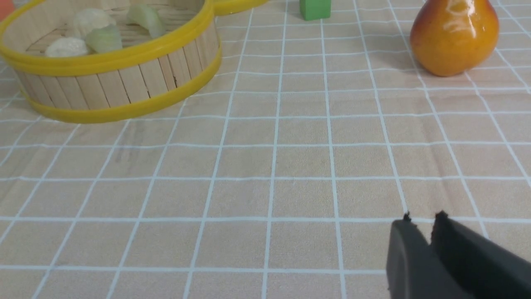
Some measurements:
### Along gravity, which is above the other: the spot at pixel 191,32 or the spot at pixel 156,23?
The spot at pixel 191,32.

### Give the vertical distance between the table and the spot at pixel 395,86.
~0.0in.

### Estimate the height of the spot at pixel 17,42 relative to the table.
~1.9in.

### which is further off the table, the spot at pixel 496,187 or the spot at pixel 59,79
The spot at pixel 59,79.

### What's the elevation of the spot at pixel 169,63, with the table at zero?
~1.7in.

